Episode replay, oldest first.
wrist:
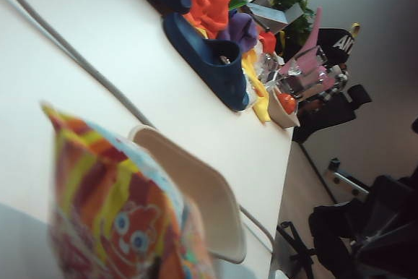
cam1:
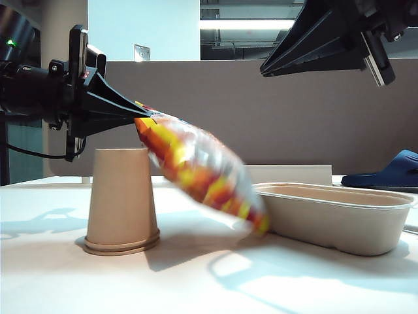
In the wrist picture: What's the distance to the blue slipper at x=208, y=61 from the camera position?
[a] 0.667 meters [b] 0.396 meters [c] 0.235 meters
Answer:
a
